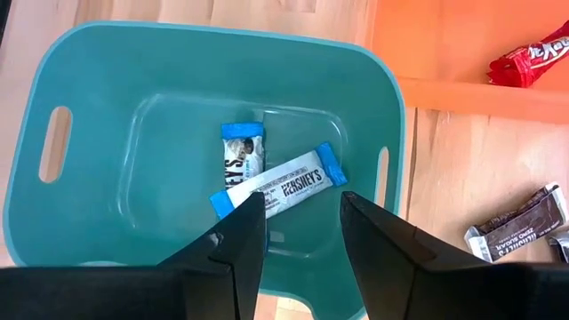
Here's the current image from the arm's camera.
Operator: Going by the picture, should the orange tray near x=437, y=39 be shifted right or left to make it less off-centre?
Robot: Left
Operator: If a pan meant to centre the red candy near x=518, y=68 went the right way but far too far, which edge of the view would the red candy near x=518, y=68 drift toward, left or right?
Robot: Left
